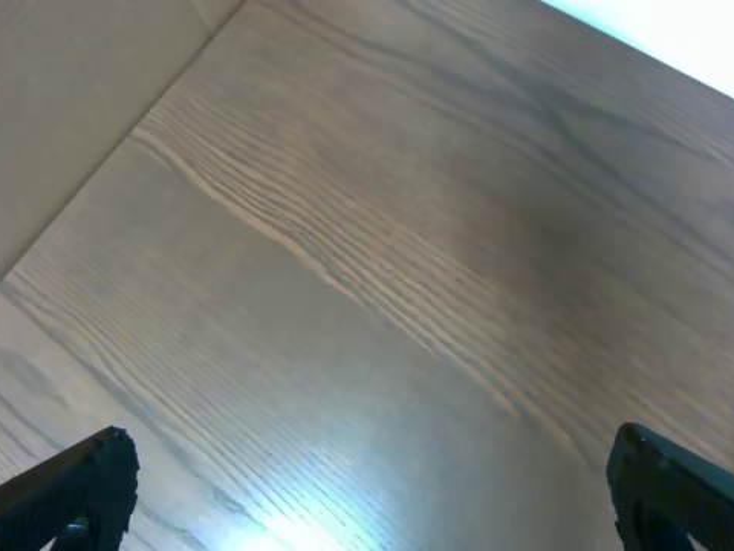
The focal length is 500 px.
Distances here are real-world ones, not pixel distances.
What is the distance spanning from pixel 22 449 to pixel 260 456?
215 millimetres

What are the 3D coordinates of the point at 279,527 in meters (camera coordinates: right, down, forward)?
(-0.071, 0.203, 0.397)

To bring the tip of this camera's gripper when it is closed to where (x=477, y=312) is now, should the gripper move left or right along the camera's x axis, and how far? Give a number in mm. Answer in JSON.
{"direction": "right", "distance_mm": 96}

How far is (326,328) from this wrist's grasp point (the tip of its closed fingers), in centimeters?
34.0

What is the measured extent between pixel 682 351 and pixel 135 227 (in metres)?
0.497

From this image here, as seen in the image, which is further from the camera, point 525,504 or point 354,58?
point 354,58

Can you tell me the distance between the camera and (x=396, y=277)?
439 millimetres

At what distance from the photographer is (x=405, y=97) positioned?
483 millimetres

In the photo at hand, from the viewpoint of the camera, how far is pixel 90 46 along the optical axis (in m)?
0.416

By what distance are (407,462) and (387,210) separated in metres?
0.218

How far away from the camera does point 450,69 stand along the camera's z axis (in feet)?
1.596

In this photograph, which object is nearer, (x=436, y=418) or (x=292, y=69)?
(x=436, y=418)

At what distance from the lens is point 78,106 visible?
0.439 metres

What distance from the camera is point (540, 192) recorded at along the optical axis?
44.8 cm

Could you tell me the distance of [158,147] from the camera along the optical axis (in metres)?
0.491

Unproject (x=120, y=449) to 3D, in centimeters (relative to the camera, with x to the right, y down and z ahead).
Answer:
(-4.7, 3.3, 9.4)

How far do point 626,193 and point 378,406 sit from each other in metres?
0.287

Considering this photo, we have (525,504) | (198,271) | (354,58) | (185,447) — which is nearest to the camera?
(525,504)

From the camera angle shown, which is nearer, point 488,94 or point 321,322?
point 321,322

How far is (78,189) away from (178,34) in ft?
0.596

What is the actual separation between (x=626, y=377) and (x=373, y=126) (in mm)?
313

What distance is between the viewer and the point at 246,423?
0.419 m

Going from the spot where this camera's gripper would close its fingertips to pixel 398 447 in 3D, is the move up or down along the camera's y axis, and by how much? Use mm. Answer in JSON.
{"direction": "down", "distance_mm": 106}

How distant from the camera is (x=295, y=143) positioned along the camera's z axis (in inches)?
18.89

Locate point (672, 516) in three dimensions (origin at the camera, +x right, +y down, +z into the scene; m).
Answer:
(0.045, 0.036, 0.073)

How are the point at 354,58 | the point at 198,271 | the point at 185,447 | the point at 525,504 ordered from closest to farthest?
the point at 525,504 < the point at 185,447 < the point at 198,271 < the point at 354,58

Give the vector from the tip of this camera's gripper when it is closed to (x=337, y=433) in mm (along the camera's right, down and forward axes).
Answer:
(-23, 97, 316)
